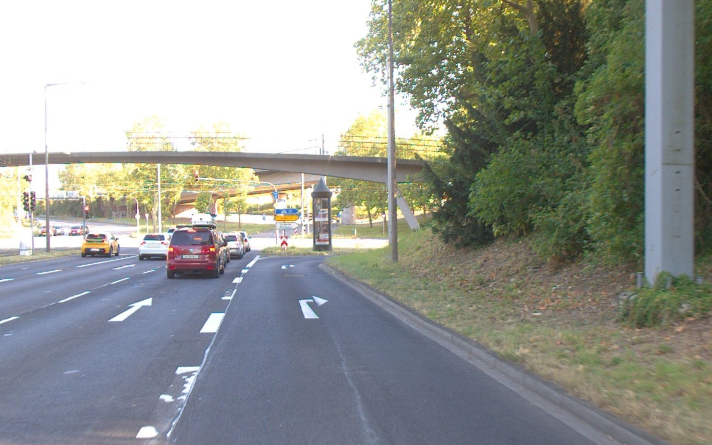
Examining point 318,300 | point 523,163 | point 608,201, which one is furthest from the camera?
point 523,163

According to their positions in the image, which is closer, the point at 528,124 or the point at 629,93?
the point at 629,93

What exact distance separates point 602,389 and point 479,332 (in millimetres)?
3894

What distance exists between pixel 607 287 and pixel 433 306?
10.0 feet

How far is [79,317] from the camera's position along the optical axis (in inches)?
563

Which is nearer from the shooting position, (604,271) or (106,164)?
(604,271)

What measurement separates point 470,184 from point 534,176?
492cm

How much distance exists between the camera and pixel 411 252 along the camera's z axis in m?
30.4

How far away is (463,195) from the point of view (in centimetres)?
2450

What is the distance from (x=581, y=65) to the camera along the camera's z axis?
78.6 ft

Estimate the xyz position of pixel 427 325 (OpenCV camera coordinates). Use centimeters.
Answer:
(116, 159, 1262)

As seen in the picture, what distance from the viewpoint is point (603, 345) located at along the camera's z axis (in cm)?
883

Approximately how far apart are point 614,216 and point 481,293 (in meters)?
4.08

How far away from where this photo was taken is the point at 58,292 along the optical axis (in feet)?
65.7

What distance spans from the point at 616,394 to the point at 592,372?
0.79 metres

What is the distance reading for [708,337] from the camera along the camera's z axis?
8642 millimetres

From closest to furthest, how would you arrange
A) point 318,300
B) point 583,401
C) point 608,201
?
point 583,401 → point 608,201 → point 318,300

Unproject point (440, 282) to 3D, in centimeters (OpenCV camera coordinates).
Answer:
(202, 138, 1866)

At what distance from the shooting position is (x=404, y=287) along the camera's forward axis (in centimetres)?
1825

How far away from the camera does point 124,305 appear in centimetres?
1664

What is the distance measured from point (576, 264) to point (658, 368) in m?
8.40

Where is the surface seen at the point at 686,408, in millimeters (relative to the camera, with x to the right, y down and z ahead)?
(2484, 1331, 5906)

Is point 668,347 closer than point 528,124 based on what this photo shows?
Yes
